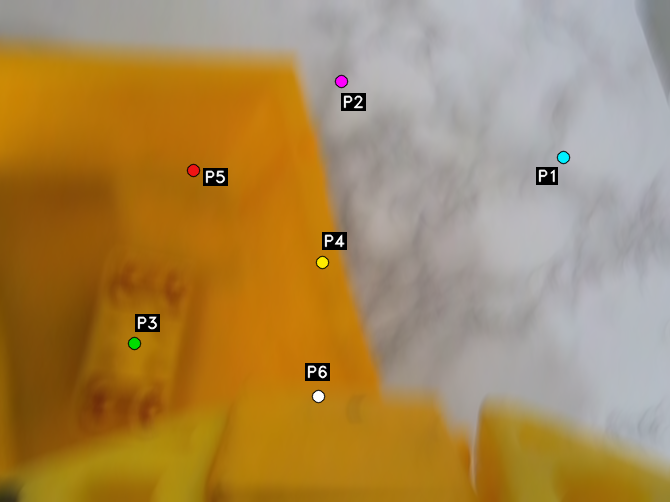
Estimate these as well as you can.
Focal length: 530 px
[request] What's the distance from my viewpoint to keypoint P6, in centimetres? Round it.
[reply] 9 centimetres
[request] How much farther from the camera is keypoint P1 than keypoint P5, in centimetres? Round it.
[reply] 12 centimetres
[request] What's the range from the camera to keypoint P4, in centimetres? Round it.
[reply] 18 centimetres
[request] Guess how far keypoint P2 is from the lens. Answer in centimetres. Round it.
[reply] 30 centimetres
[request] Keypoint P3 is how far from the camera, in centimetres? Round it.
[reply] 20 centimetres
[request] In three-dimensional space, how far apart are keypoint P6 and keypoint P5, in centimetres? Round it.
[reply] 18 centimetres
